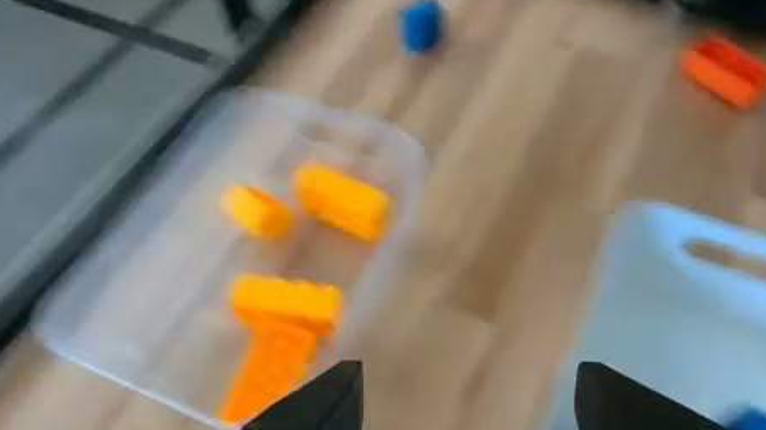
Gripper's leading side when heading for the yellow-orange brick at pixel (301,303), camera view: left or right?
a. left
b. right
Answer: a.
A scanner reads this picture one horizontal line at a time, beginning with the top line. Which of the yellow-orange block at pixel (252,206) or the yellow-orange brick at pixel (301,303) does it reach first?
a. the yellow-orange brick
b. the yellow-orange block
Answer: b.
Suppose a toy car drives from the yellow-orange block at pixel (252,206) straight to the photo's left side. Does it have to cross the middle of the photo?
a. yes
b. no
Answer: b.
